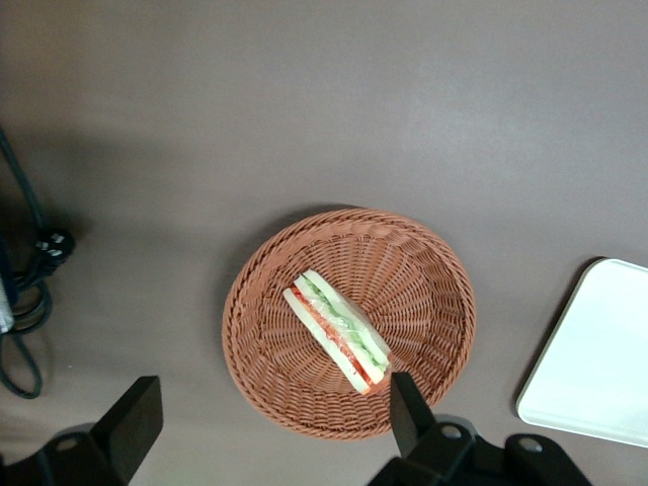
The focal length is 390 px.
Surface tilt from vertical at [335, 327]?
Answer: 38 deg.
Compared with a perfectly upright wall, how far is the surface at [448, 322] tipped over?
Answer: 27 deg.
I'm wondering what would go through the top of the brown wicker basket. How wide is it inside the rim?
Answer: 274 mm.
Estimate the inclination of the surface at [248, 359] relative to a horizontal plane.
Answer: 63 deg.
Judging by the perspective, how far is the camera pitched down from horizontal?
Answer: 73 deg.
